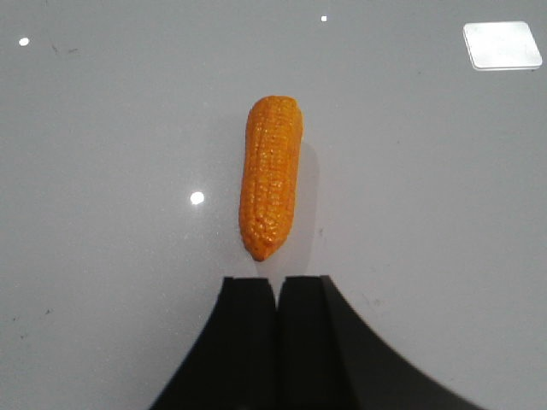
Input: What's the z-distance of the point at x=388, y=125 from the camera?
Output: 36.2 centimetres
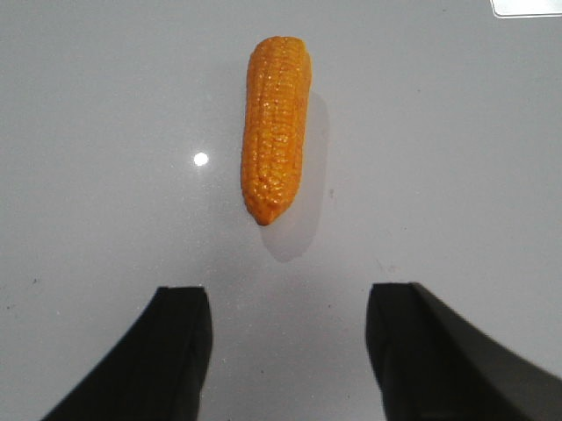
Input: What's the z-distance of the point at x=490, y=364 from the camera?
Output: 7.6 centimetres
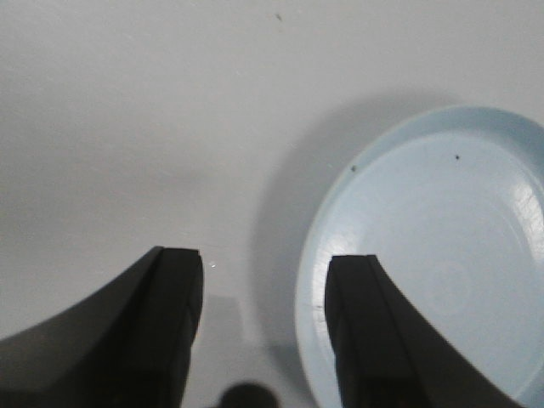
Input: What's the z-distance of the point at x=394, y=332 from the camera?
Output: 8.2 centimetres
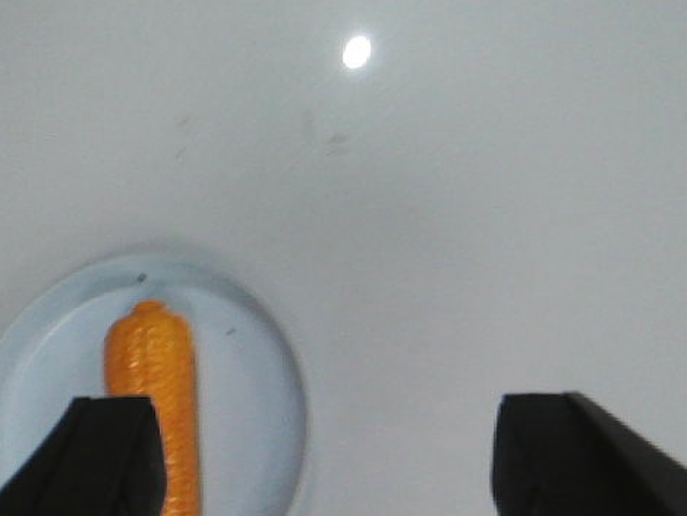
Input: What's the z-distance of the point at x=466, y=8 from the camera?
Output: 42.2 centimetres
